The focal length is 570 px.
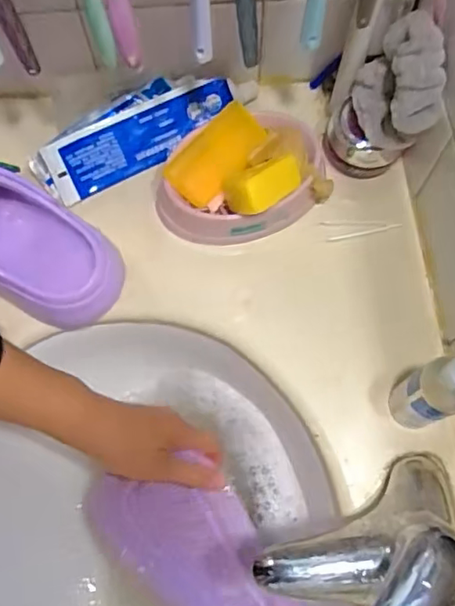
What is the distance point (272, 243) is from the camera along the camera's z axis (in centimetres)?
51.6

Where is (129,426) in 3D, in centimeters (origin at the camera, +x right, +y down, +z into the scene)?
(-8.2, 10.4, 47.8)

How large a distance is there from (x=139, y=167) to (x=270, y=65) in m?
0.159

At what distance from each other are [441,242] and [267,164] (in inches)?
7.71

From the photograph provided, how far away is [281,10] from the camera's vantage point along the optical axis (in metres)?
0.492

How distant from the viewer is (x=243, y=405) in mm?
551

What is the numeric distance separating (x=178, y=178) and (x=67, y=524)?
342 mm

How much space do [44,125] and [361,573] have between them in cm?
47.0

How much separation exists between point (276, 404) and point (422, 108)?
0.931 ft

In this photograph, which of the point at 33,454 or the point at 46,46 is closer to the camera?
the point at 46,46

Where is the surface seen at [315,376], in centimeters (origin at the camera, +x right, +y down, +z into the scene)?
(7.3, 6.1, 46.8)

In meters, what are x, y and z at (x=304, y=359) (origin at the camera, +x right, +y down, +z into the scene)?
(0.065, 0.048, 0.472)

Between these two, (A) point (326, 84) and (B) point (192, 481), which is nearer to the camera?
(B) point (192, 481)

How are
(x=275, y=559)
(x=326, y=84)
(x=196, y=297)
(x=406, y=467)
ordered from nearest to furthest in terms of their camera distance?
(x=275, y=559) → (x=406, y=467) → (x=196, y=297) → (x=326, y=84)

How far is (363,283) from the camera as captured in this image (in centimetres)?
49.2

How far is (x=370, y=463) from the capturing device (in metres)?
0.450

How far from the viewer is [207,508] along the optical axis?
0.495m

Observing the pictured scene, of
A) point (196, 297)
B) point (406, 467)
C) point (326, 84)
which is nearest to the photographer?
point (406, 467)

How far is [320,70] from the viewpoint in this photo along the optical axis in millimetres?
548

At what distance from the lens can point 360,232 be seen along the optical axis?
0.508 metres

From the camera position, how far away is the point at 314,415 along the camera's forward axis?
1.522ft

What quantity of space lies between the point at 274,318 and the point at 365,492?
0.524 feet

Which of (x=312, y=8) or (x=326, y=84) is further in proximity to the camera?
(x=326, y=84)
